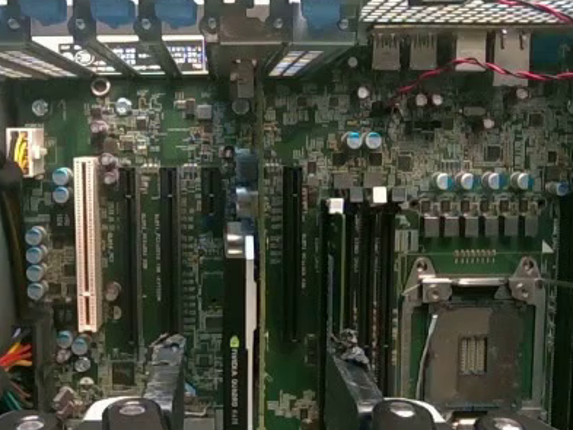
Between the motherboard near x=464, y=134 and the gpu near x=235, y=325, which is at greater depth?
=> the motherboard
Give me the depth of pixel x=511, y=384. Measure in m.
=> 0.318 meters
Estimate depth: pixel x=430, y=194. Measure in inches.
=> 11.9 inches
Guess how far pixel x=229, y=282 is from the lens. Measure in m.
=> 0.223 meters
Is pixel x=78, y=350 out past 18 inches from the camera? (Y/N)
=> N
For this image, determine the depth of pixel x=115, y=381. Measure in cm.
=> 29.5 centimeters
